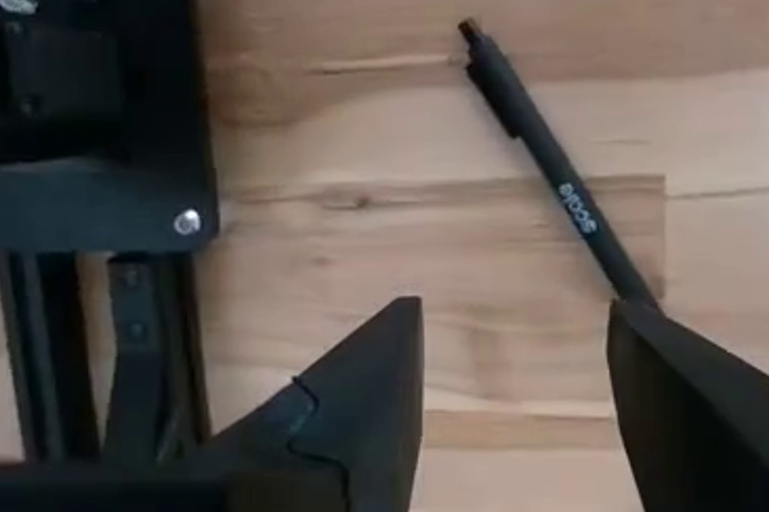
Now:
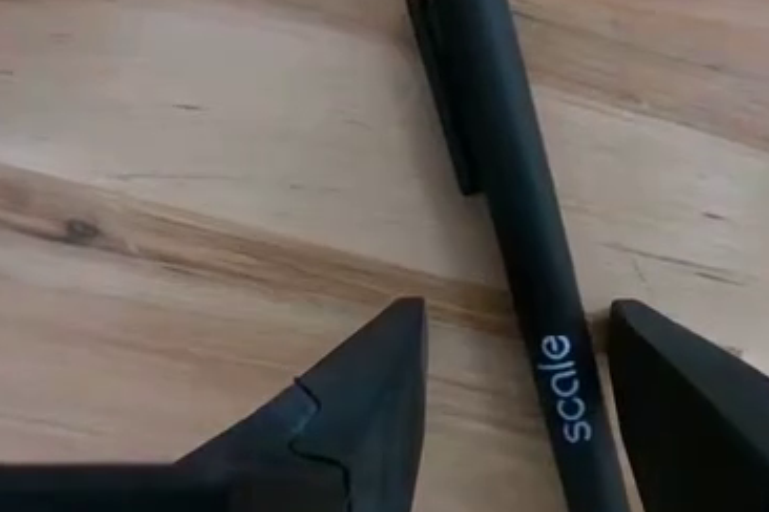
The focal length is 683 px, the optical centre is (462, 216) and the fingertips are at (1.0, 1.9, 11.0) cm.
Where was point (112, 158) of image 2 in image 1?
[369, 167]
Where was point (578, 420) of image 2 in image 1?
[587, 220]
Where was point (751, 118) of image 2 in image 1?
[629, 66]
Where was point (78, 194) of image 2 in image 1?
[358, 187]
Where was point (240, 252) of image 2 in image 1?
[431, 192]
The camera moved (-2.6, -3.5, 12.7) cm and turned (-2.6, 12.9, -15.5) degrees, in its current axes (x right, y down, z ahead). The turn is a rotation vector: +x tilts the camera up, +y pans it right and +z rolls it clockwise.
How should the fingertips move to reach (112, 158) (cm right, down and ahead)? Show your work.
In image 1: (369, 167)
Lens distortion: small
Without the rotation = (369, 167) rotated by (2.6, -12.9, 15.5) degrees = (228, 86)
Parallax in x = 228 - 112 = 116 px
Pixels from centre = 228 - 462 = -234 px
Depth = (focal length * move right - pixels from centre * move ahead) / parallax = (683 * (-2.6) - (-234) * 12.7) / 116 = (-1775.8 - (-2971.8)) / 116 = 1196 / 116 = 10.3 cm
Right of the camera = (x - centre x) * depth / focal length = (112 - 462) * 10.3 / 683 = -5.3 cm
Down from the camera = (y - centre y) * depth / focal length = (158 - 216) * 10.3 / 683 = -0.9 cm
Offset = (right, down, depth) - fingertips = (-5.3, -0.9, 10.3) - (1.0, 1.9, 11.0) = (-6.3, -2.8, -0.7) cm
Is that point where the fingertips would close? no
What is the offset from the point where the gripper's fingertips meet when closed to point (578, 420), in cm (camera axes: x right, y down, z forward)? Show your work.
In image 1: (587, 220)
Lens distortion: small
Without the rotation = (587, 220) rotated by (2.6, -12.9, 15.5) degrees = (432, 202)
Parallax in y = 202 - 420 = -218 px
Pixels from centre = 202 - 216 = -14 px
Depth = (focal length * move down - pixels from centre * move ahead) / parallax = (683 * (-3.5) - (-14) * 12.7) / (-218) = (-2390.5 - (-177.8)) / (-218) = -2212.7 / (-218) = 10.1 cm
Right of the camera = (x - centre x) * depth / focal length = (578 - 462) * 10.1 / 683 = 1.7 cm
Down from the camera = (y - centre y) * depth / focal length = (420 - 216) * 10.1 / 683 = 3.0 cm
Offset = (right, down, depth) - fingertips = (1.7, 3.0, 10.1) - (1.0, 1.9, 11.0) = (0.7, 1.1, -0.9) cm
Is that point where the fingertips would close? yes
